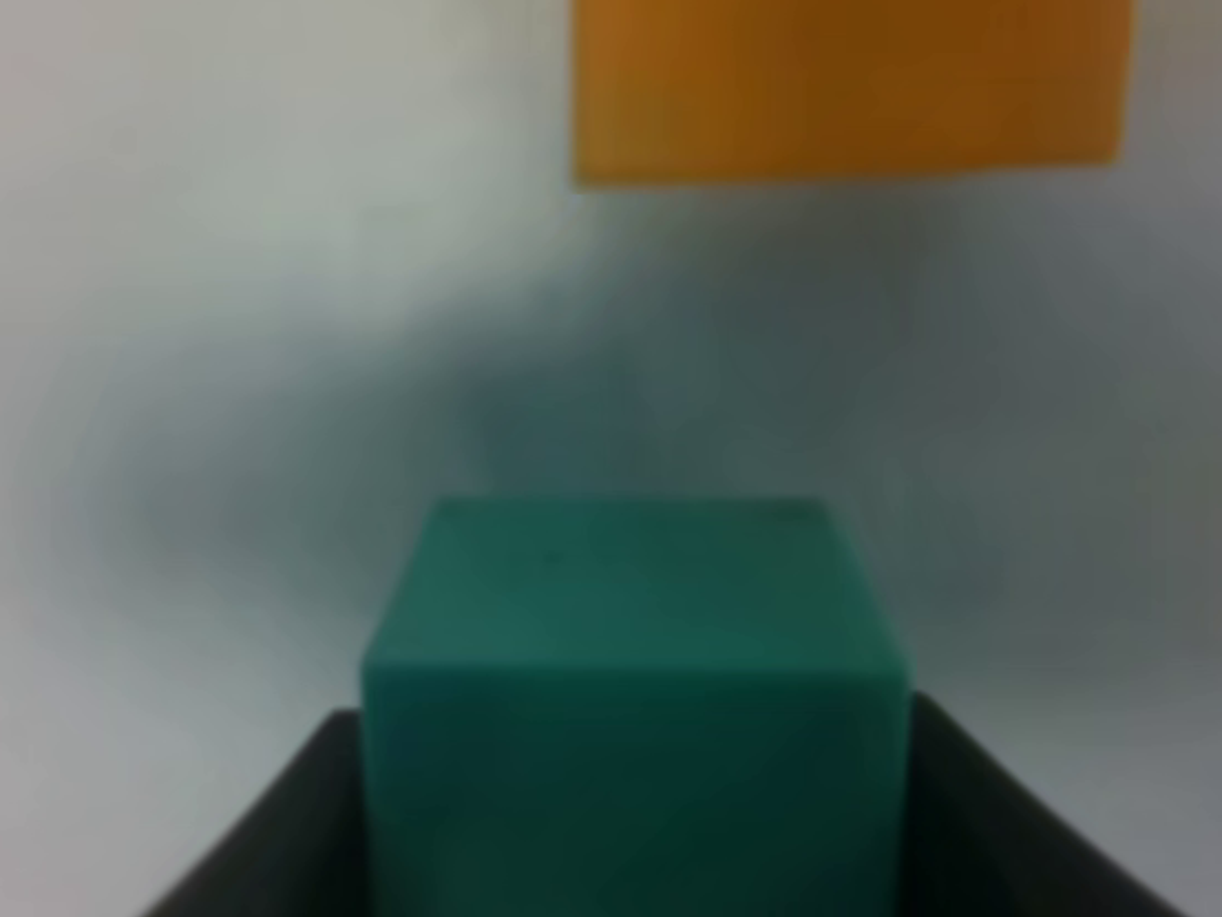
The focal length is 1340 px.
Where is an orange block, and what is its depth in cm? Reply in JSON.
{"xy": [756, 45], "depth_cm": 9.8}
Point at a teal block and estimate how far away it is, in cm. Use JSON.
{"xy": [635, 705], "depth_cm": 10.5}
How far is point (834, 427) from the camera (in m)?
0.164
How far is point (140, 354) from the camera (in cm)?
16.6
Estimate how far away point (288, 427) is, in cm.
16.7
